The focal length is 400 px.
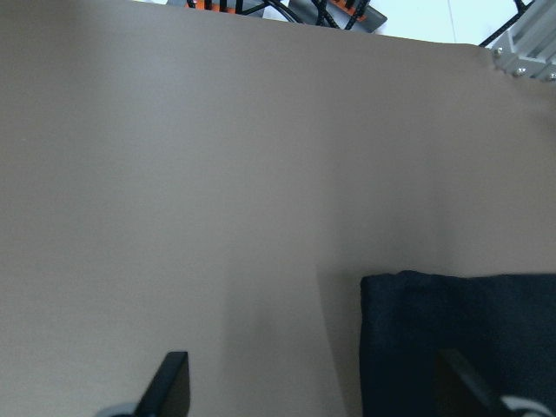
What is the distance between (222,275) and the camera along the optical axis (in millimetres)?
255

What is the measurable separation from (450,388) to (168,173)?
216mm

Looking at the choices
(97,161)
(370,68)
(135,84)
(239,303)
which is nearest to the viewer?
(239,303)

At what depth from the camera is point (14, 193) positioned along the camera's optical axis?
25.5 cm

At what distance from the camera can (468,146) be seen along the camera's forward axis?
1.064ft

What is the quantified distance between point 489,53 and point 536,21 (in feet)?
0.16

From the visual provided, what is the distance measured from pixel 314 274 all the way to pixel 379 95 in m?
0.16

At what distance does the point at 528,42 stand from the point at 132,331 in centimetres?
36.4

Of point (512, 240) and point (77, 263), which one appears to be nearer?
point (77, 263)

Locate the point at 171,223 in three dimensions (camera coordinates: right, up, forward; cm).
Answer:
(-6.9, -0.8, 26.3)

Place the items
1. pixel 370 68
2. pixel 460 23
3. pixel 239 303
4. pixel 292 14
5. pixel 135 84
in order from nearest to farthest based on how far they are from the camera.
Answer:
pixel 239 303, pixel 135 84, pixel 370 68, pixel 292 14, pixel 460 23

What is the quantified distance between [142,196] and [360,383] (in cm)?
18.0

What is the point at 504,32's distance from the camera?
13.66 inches

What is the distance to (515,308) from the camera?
277 millimetres

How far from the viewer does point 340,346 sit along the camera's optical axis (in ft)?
0.81

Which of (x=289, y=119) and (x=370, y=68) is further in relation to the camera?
(x=370, y=68)

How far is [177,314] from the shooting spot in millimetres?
241

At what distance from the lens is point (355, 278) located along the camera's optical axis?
26.8cm

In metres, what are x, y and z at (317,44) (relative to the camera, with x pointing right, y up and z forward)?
(0.032, 0.136, 0.331)

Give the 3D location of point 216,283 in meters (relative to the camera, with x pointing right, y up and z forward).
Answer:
(-0.038, -0.046, 0.252)

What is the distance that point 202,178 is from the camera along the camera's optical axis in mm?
278

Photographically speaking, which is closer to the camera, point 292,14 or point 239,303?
point 239,303

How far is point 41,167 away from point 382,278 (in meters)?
0.24
